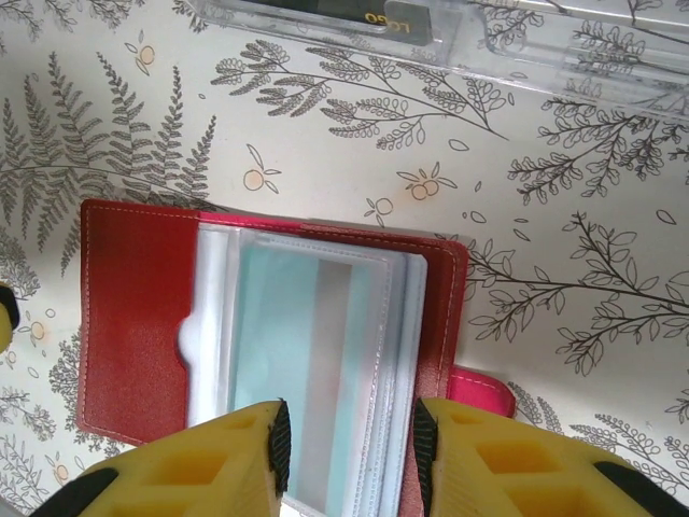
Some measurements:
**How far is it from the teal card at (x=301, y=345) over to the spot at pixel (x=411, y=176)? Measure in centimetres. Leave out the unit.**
6.9

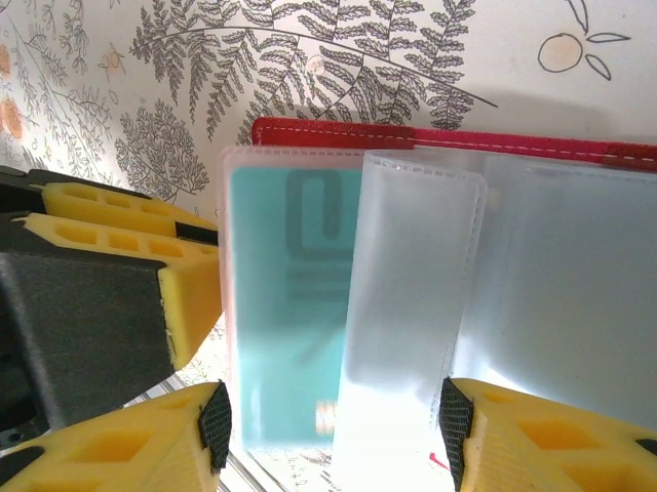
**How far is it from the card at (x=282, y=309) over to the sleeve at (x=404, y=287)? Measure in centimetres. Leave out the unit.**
3.5

